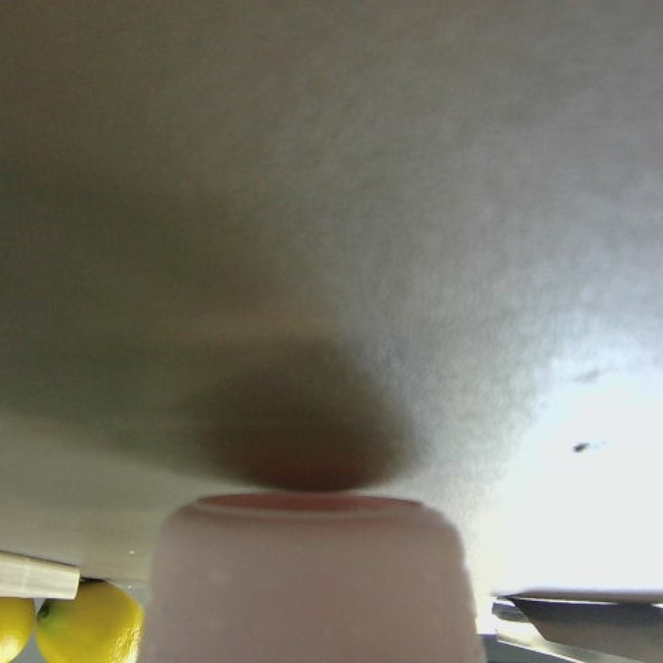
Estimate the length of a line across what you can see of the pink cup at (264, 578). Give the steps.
True size ≈ 5.4 cm
Endpoints: (152, 578), (467, 578)
Size in the image = 467 − 152 = 315 px
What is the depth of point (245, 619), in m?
0.096
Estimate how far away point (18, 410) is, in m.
0.101
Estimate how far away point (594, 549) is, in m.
0.213
